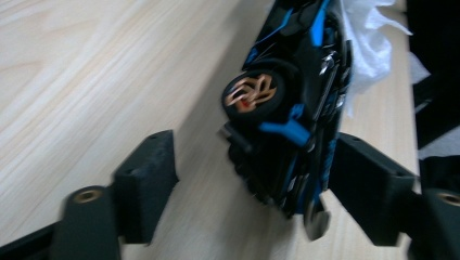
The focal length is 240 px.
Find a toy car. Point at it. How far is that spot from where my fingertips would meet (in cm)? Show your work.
Where the fingertips would meet: pixel (250, 145), depth ≈ 11.4 cm
Toy car: pixel (283, 100), depth ≈ 8.0 cm
Forward = object depth - fingertip depth = 8.0 - 11.4 = -3.4 cm
Right of the fingertips ≈ 0.9 cm
Down from the fingertips ≈ -1.8 cm
Straight-line distance = √(forward² + right² + down²) = √((-3.4)² + 0.9² + (-1.8)²) = 4.0 cm
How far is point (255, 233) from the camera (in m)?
0.112
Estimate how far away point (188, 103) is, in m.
0.135
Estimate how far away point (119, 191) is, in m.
0.060
